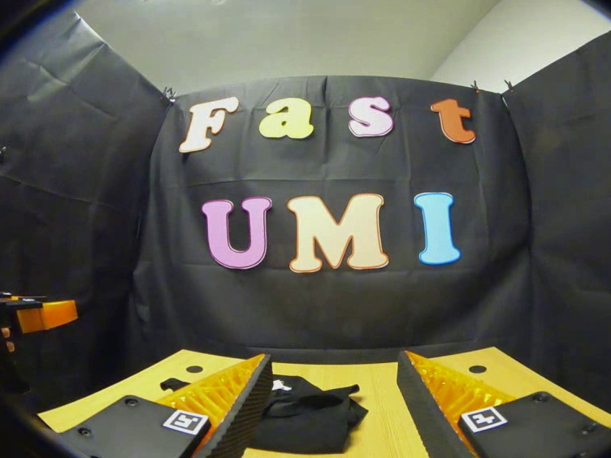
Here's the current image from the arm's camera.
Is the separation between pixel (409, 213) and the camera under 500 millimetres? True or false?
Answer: False
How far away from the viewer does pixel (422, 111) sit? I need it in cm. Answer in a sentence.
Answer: The range from the camera to pixel (422, 111) is 100.9 centimetres.
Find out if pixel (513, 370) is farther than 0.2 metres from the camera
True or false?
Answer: True
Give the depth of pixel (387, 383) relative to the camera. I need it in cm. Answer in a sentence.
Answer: Relative to the camera, pixel (387, 383) sits at a depth of 55.7 centimetres.
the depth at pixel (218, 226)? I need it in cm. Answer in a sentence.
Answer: Pixel (218, 226) sits 102.7 centimetres from the camera.
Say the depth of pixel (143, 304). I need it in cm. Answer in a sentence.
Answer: Pixel (143, 304) sits 96.0 centimetres from the camera.
